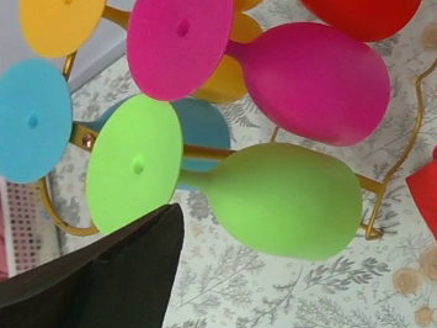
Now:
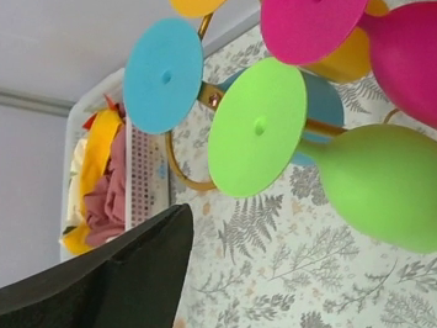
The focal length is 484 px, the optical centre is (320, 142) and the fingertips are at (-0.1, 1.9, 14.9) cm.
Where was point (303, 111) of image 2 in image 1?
[180, 146]
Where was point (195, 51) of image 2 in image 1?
[61, 92]
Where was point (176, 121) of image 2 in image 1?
[51, 165]
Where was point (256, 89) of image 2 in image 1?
[131, 127]
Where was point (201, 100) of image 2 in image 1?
[74, 142]
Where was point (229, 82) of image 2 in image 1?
[103, 120]
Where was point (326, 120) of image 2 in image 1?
[212, 144]
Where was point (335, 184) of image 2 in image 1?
[223, 208]
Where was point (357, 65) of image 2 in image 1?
[236, 87]
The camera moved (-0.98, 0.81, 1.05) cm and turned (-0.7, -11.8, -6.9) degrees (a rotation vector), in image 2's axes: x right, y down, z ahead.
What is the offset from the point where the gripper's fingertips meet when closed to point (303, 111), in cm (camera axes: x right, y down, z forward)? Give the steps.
In image 1: (180, 146)
Lens distortion: small
Without the rotation = (180, 146) rotated by (0.7, 11.8, 6.9) degrees = (284, 130)
Disparity in x = 284 - 303 = -19 px
Pixels from centre = 284 - 320 = -36 px
Depth = (focal length * move right - pixels from centre * move ahead) / disparity = (484 * (-0.98) - (-36) * 1.05) / (-19) = (-474.32 - (-37.8)) / (-19) = -436.52 / (-19) = 23.0 cm
Right of the camera = (x - centre x) * depth / focal length = (303 - 320) * 23.0 / 484 = -0.8 cm
Down from the camera = (y - centre y) * depth / focal length = (111 - 142) * 23.0 / 484 = -1.5 cm
Offset = (right, down, depth) - fingertips = (-0.8, -1.5, 23.0) - (-0.1, 1.9, 14.9) = (-0.7, -3.4, 8.1) cm
Between the fingers? no
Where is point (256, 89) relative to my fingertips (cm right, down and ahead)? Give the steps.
In image 1: (131, 127)
Lens distortion: small
Without the rotation = (131, 127) rotated by (0.7, 11.8, 6.9) degrees = (242, 106)
Disparity in y = 106 - 89 = 17 px
Pixels from centre = 106 - 142 = -36 px
Depth = (focal length * move down - pixels from centre * move ahead) / disparity = (484 * 0.81 - (-36) * 1.05) / 17 = (392.04 - (-37.8)) / 17 = 429.84 / 17 = 25.3 cm
Right of the camera = (x - centre x) * depth / focal length = (256 - 320) * 25.3 / 484 = -3.3 cm
Down from the camera = (y - centre y) * depth / focal length = (89 - 142) * 25.3 / 484 = -2.8 cm
Offset = (right, down, depth) - fingertips = (-3.3, -2.8, 25.3) - (-0.1, 1.9, 14.9) = (-3.2, -4.7, 10.4) cm
Between the fingers? no
